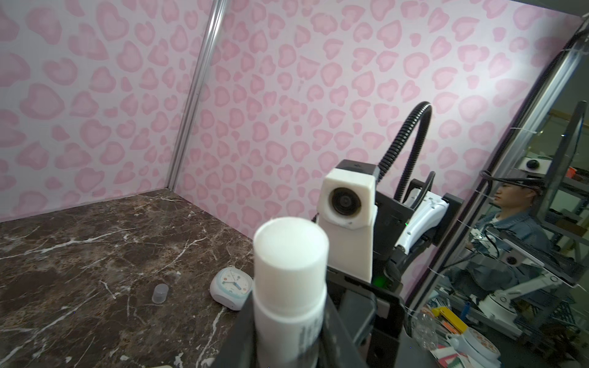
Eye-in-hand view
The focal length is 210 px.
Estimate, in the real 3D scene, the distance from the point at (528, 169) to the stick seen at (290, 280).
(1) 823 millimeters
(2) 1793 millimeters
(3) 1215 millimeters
(1) 823 millimeters

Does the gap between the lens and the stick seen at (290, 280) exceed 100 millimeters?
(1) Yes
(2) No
(2) No

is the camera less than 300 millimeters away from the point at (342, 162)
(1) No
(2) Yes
(2) Yes

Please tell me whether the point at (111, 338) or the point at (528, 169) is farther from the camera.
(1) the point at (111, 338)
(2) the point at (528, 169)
(2) the point at (528, 169)

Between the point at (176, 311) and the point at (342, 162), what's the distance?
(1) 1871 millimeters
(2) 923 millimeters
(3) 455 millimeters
(3) 455 millimeters

